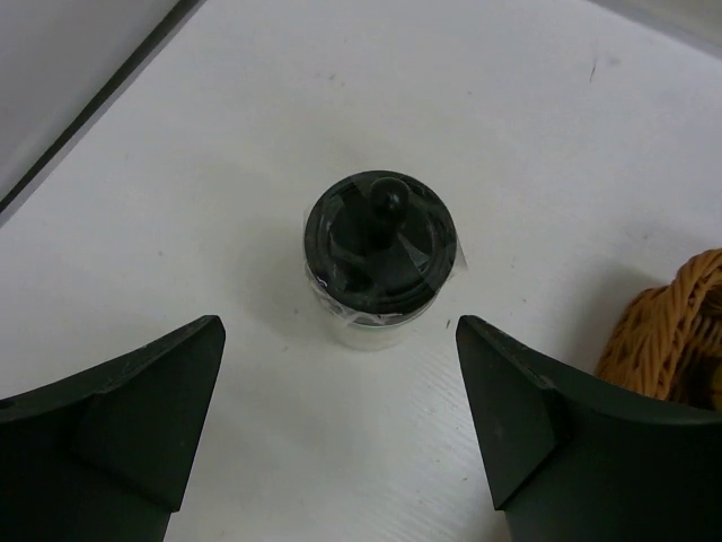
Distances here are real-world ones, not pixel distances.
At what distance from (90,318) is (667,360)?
1.074ft

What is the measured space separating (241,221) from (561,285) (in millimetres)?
215

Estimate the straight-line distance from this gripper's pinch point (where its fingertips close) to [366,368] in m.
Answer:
0.127

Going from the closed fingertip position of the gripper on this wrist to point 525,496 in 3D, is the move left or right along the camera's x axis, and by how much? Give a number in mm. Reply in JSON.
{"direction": "right", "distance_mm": 41}

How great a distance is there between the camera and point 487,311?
0.920 feet

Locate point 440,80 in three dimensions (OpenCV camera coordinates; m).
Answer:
(0.066, -0.148, 0.330)

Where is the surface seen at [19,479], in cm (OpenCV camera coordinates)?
(-4.7, 2.9, 6.1)

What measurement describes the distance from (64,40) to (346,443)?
0.362 m

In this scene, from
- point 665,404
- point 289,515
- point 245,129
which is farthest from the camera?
point 245,129

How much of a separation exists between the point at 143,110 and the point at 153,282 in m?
0.134

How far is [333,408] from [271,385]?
40 mm

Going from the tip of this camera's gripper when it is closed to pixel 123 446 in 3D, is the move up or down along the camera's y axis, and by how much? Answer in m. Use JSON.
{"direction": "down", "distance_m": 0.018}

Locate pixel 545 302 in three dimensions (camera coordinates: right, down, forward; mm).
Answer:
(124, 16, 283)

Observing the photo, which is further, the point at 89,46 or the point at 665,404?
the point at 89,46

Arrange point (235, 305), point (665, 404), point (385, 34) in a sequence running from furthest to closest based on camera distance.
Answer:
point (385, 34), point (235, 305), point (665, 404)

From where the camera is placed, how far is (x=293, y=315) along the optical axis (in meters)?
0.278

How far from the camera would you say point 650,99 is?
328 mm

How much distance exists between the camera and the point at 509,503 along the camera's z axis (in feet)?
0.335

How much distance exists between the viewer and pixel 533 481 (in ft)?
0.289

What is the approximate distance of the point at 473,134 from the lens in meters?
0.317

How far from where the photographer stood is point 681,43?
34.4 cm

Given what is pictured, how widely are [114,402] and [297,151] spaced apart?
25.3 centimetres

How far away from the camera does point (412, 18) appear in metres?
0.347

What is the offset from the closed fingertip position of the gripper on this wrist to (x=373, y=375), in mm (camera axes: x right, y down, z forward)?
(18, 43, 119)

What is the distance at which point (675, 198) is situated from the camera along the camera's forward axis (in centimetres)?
30.5

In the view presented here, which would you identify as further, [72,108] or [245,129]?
[72,108]

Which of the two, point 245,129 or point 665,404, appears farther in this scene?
point 245,129
